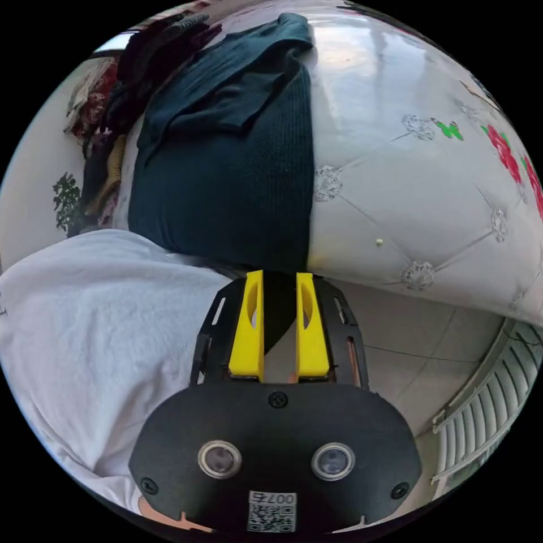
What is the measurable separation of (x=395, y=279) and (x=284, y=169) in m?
0.184

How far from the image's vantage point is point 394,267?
148 mm

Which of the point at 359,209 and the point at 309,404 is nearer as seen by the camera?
the point at 309,404

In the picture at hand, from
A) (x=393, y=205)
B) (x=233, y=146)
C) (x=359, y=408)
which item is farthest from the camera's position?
(x=233, y=146)

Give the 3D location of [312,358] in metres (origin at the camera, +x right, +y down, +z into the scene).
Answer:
(0.018, 0.036, 0.063)

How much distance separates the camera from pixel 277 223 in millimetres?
181

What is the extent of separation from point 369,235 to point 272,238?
112 millimetres

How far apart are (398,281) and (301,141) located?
0.656 feet

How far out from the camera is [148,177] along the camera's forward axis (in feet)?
0.977

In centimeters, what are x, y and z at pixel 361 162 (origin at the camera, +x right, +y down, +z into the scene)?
(9.5, -12.1, 12.6)

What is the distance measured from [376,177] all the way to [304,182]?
0.079m

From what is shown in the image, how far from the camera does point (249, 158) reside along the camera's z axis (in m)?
0.174

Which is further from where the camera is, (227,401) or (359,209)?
(359,209)

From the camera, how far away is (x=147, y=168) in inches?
11.78

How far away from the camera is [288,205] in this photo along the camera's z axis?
0.553 feet

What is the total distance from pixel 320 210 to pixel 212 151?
0.197 metres

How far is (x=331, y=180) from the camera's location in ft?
0.475

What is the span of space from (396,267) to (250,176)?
0.207m

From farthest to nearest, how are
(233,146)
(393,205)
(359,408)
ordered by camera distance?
(233,146)
(393,205)
(359,408)

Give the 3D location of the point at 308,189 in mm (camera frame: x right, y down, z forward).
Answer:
(40, -95, 155)

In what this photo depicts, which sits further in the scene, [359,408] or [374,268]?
[374,268]

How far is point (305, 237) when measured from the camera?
0.575 feet

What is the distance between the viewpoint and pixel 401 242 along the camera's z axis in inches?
5.23
